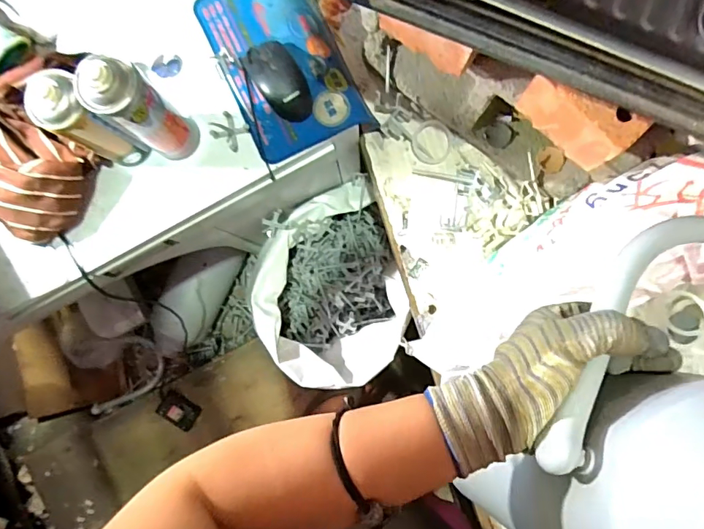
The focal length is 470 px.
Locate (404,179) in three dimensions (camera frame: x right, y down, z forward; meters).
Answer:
(0.082, -0.131, 0.727)

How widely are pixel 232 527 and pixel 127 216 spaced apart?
0.542 m

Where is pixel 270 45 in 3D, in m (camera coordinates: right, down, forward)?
(-0.111, -0.298, 0.643)

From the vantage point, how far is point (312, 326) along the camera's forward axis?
104.8 cm

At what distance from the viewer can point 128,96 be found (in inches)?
19.34

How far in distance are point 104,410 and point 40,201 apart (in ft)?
3.516

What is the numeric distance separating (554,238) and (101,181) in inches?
24.36

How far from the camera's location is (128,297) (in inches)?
55.14

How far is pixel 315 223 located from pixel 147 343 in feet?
2.941

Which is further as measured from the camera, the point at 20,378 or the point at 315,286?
the point at 20,378

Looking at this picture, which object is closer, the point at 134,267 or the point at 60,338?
the point at 134,267

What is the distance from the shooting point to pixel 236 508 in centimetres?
26.7

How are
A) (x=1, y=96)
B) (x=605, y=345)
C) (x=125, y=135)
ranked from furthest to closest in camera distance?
1. (x=1, y=96)
2. (x=125, y=135)
3. (x=605, y=345)

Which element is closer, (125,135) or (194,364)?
(125,135)

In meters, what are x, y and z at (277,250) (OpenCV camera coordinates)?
(-0.143, -0.026, 0.910)

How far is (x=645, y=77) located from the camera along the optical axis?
0.421m

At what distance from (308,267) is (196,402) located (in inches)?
24.95

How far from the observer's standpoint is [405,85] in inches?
28.16

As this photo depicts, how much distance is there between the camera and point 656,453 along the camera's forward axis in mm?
258

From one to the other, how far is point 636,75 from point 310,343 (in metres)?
0.782

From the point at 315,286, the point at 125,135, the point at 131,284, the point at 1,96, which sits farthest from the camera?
the point at 131,284

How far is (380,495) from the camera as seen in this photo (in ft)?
0.932

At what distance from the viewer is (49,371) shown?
1.546 metres
